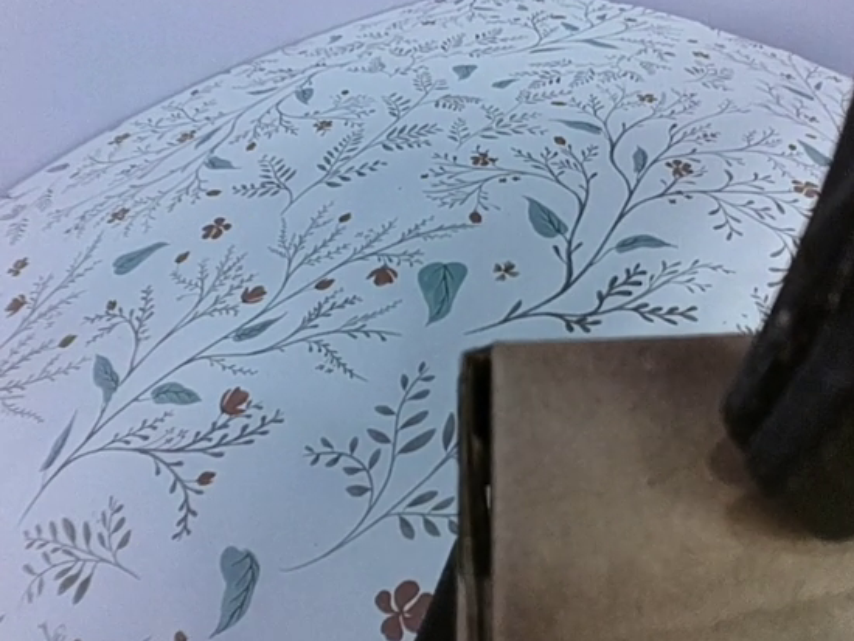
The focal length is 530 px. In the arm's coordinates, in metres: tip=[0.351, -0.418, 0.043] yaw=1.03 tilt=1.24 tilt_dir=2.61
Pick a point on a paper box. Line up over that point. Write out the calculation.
Paper box: pixel (621, 526)
Going straight down, the gripper lands at: (493, 560)
Error right in the picture ≈ 0.011 m
Error up in the picture ≈ -0.016 m (measured parallel to the ground, though from here the point appears above the landing spot)
Picture right, in the arm's axes = (cos(yaw), sin(yaw)) = (cos(1.03), sin(1.03)) = (0.515, 0.857)
Picture up, in the arm's axes = (-sin(yaw), cos(yaw)) = (-0.857, 0.515)
Move = error right · picture right + error up · picture up = 0.011 · (0.515, 0.857) + (-0.016) · (-0.857, 0.515) = (0.019, 0.001) m
New position = tip + move = (0.351, -0.418) + (0.019, 0.001) = (0.370, -0.417) m
Length of the move = √(0.019² + 0.001²) = 0.019 m
Lined up before the move (within 0.02 m)? 0.019 < 0.02, so yes
